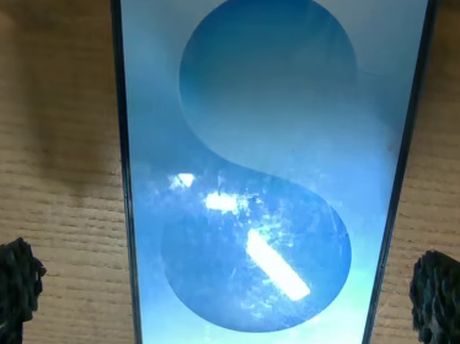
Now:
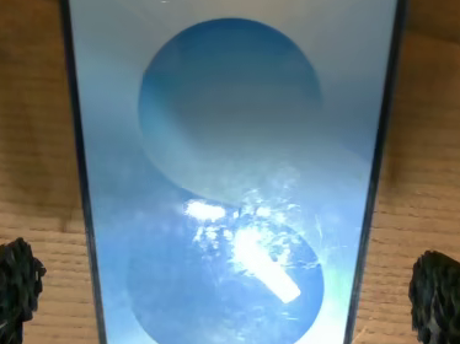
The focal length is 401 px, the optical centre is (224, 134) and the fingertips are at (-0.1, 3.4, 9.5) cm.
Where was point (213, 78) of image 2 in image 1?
[252, 50]
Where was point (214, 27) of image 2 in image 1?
out of view
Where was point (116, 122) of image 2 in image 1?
[157, 93]
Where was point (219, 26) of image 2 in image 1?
out of view
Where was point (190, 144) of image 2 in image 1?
[225, 116]
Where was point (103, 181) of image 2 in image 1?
[144, 148]
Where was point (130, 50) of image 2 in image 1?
[174, 23]
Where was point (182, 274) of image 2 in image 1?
[214, 240]
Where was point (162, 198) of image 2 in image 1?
[199, 167]
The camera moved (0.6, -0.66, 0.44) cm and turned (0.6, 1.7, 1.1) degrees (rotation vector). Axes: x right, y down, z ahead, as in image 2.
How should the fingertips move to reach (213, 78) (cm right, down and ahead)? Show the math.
In image 1: (252, 50)
Lens distortion: small
Corrected for the turn = (252, 50) rotated by (-0.6, -1.7, -1.1) degrees = (238, 54)
Parallax in x = 238 - 213 = 25 px
Pixels from centre = 238 - 224 = 14 px
Depth = (focal length · move right - pixels from centre · move ahead) / parallax = (401 · 0.6 - 14 · 0.44) / 25 = (240.6 - 6.16) / 25 = 234.44 / 25 = 9.4 cm
Right of the camera = (x - centre x) · depth / focal length = (213 - 224) · 9.4 / 401 = -0.3 cm
Down from the camera = (y - centre y) · depth / focal length = (78 - 134) · 9.4 / 401 = -1.3 cm
From the fingertips = (right, down, depth) - fingertips = (-0.3, -1.3, 9.4) - (-0.1, 3.4, 9.5) = (-0.2, -4.7, -0.1) cm
Between the fingers? no
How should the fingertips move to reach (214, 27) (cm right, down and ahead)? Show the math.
In image 1: out of view, so can't triangulate
Depth by eye ≈ 8.7 cm
Right of the camera = (x - centre x) · depth / focal length = (214 - 224) · 8.7 / 401 = -0.2 cm
Down from the camera = (y - centre y) · depth / focal length = (27 - 134) · 8.7 / 401 = -2.3 cm
From the fingertips = (right, down, depth) - fingertips = (-0.2, -2.3, 8.7) - (-0.1, 3.4, 9.5) = (-0.1, -5.7, -0.8) cm
Between the fingers? no
